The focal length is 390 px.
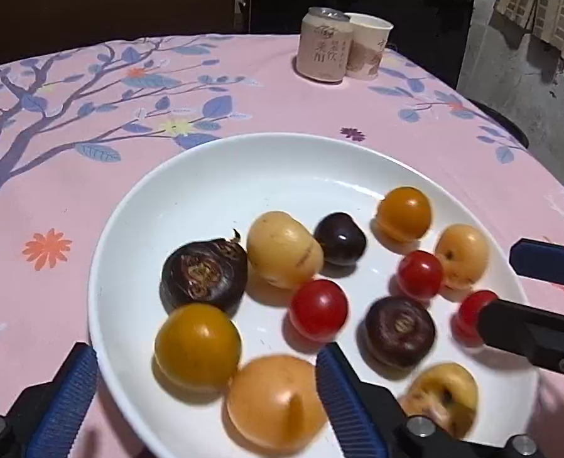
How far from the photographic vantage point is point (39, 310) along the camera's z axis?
0.179m

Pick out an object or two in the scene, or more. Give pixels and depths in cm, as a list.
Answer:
- paper cup (367, 37): 46.0 cm
- drink can (325, 44): 43.6 cm
- white plate (211, 191): 24.9 cm
- orange fruit (197, 346): 14.4 cm

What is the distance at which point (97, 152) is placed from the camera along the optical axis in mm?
289

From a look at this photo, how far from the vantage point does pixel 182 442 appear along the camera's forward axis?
0.126m

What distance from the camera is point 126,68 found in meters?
0.418

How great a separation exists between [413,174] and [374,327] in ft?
0.465

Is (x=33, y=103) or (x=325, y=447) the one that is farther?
(x=33, y=103)

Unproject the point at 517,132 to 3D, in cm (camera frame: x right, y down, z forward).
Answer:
(99.7, -40.4, 135.4)

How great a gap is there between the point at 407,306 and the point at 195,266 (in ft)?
0.371

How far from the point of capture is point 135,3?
3.294 feet

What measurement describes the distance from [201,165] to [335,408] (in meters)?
0.186

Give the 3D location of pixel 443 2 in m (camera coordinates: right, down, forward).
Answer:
(0.714, -0.927, 1.308)

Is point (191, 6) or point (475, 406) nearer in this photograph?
point (475, 406)

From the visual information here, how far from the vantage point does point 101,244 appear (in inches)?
6.85

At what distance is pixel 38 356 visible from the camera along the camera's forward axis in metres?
0.160

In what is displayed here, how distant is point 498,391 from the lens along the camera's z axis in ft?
0.593

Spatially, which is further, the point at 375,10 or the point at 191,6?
the point at 375,10

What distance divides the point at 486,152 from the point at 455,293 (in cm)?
26.0
